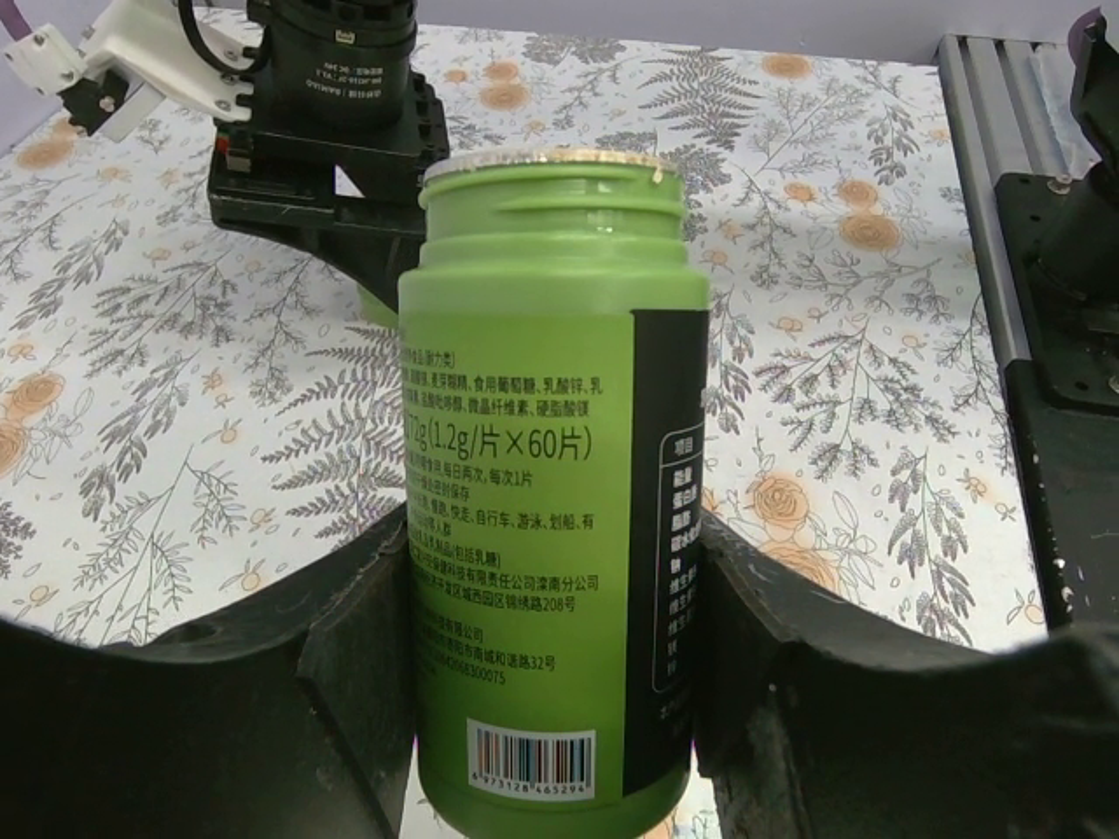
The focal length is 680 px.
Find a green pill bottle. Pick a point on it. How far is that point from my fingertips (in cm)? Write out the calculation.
Where the fingertips would meet: at (553, 514), depth ~ 14.9 cm
Green pill bottle: at (553, 301), depth ~ 8.7 cm
Forward = object depth - fingertip depth = 8.7 - 14.9 = -6.2 cm
Right of the fingertips ~ 0.1 cm
Down from the fingertips ~ -3.5 cm
Distance = sqrt(forward**2 + right**2 + down**2) = sqrt((-6.2)**2 + 0.1**2 + (-3.5)**2) = 7.1 cm
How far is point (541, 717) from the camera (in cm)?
9.6
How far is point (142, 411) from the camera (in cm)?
37.0
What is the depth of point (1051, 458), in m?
0.337
